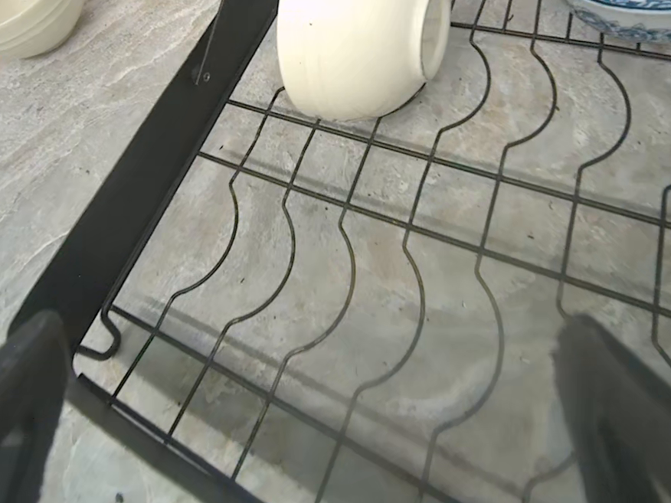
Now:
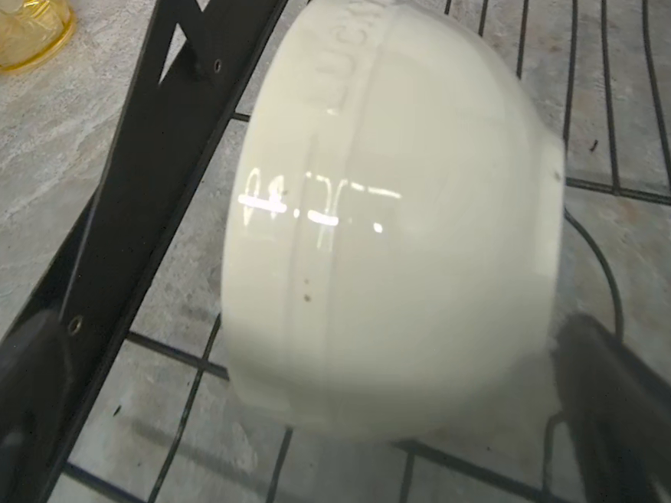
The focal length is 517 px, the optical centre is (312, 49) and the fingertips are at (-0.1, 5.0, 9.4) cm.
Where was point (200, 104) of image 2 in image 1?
out of view
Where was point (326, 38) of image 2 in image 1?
out of view
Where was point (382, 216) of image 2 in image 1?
[342, 18]
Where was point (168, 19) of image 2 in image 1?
out of view
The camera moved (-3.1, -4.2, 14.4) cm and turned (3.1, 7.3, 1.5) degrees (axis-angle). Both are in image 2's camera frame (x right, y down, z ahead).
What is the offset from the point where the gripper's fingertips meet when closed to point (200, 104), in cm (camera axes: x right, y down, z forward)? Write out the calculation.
Match in image 1: out of view, so can't triangulate
Depth ≈ 20.7 cm
Right of the camera = (x - centre x) * depth / focal length = (200 - 312) * 20.7 / 517 = -4.5 cm
Down from the camera = (y - centre y) * depth / focal length = (104 - 49) * 20.7 / 517 = 2.2 cm
Offset = (right, down, depth) - fingertips = (-4.5, 2.2, 20.7) - (-0.1, 5.0, 9.4) = (-4.4, -2.8, 11.3) cm
Between the fingers? no
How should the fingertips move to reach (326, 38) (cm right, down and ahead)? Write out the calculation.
Match in image 1: out of view, so can't triangulate
Depth ≈ 11.9 cm
Right of the camera = (x - centre x) * depth / focal length = (326 - 312) * 11.9 / 517 = 0.3 cm
Down from the camera = (y - centre y) * depth / focal length = (38 - 49) * 11.9 / 517 = -0.3 cm
Offset = (right, down, depth) - fingertips = (0.3, -0.3, 11.9) - (-0.1, 5.0, 9.4) = (0.4, -5.3, 2.5) cm
Between the fingers? no
